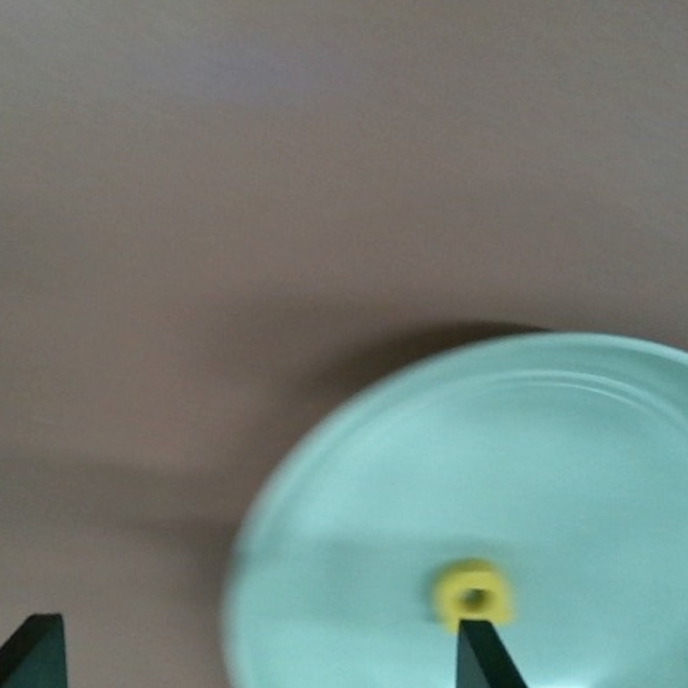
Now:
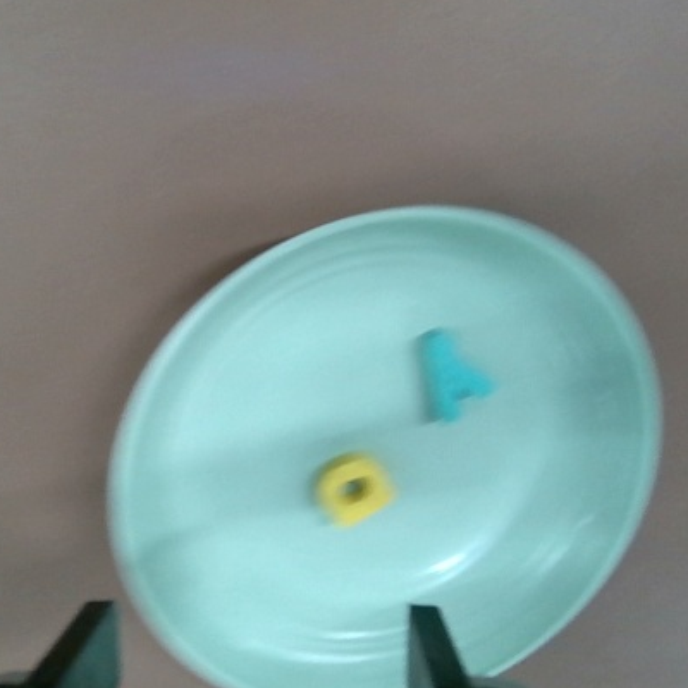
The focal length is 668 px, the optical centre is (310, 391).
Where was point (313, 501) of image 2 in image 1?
[428, 596]
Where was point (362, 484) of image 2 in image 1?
[484, 595]
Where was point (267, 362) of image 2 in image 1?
[439, 441]
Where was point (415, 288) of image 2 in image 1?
[615, 413]
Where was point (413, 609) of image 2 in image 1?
on the gripper
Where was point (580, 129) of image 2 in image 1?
out of view
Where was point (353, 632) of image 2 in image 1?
out of view
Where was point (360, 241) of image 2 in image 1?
[583, 351]
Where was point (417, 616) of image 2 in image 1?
on the gripper
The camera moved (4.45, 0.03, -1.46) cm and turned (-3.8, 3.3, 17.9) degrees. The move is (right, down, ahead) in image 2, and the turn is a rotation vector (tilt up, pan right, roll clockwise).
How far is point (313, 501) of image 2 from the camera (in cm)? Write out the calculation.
In image 1: (428, 596)
Lens distortion: small
With the camera's turn undone = (428, 596) rotated by (3.8, -3.3, -17.9) degrees = (437, 508)
Shift in x = 437 - 313 = 124 px
Pixels from centre = 437 - 310 = 127 px
Depth = (focal length * move right - pixels from centre * move ahead) / shift = (668 * 4.45 - 127 * (-1.46)) / 124 = (2972.6 - (-185.42)) / 124 = 3158.02 / 124 = 25.5 cm
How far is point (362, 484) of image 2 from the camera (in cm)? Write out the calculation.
In image 1: (484, 595)
Lens distortion: small
With the camera's turn undone = (484, 595) rotated by (3.8, -3.3, -17.9) degrees = (487, 490)
Shift in x = 487 - 362 = 125 px
Pixels from centre = 487 - 310 = 177 px
Depth = (focal length * move right - pixels from centre * move ahead) / shift = (668 * 4.45 - 177 * (-1.46)) / 125 = (2972.6 - (-258.42)) / 125 = 3231.02 / 125 = 25.8 cm
